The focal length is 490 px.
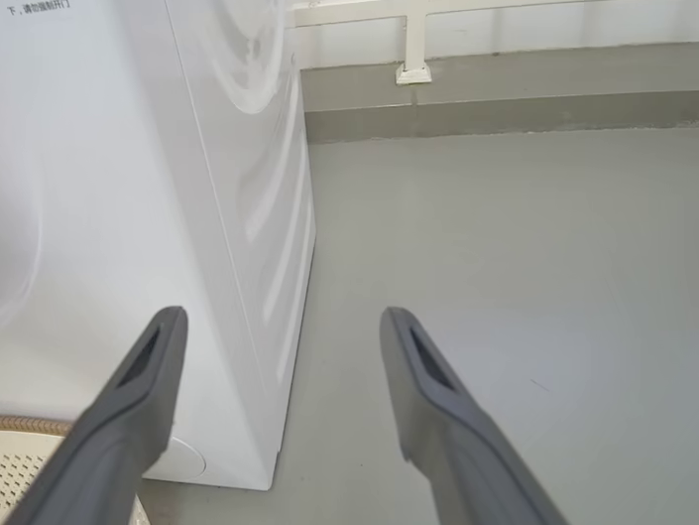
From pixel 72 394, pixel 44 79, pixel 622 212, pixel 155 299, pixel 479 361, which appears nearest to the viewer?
pixel 44 79

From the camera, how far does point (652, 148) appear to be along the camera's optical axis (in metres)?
0.89

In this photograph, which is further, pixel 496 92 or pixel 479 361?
pixel 496 92

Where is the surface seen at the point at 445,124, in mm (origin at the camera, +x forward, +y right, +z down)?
(957, 180, -262)

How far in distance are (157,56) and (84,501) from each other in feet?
0.66

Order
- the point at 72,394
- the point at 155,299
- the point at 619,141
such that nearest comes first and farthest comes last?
the point at 155,299 → the point at 72,394 → the point at 619,141

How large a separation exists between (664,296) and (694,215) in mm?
188

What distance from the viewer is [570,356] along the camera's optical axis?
1.900 feet

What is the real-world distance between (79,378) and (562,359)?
491 millimetres

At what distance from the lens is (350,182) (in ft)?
2.84

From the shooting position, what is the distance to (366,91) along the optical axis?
98.1 centimetres

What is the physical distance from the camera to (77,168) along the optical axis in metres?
0.22

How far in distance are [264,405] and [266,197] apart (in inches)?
7.01

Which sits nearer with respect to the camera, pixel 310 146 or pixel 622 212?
pixel 622 212

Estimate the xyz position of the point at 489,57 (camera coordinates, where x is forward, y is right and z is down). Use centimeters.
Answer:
(109.0, 29.8, -44.4)

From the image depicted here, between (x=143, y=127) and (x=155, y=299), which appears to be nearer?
(x=143, y=127)

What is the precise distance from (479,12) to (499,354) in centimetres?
77.8

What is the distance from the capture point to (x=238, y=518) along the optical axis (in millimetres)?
445

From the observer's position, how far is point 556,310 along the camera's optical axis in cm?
63.2

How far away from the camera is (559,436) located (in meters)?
0.51

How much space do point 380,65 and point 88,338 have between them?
934 mm

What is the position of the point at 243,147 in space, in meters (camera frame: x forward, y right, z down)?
(0.342, -0.077, -0.083)

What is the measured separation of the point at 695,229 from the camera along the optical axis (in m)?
0.73
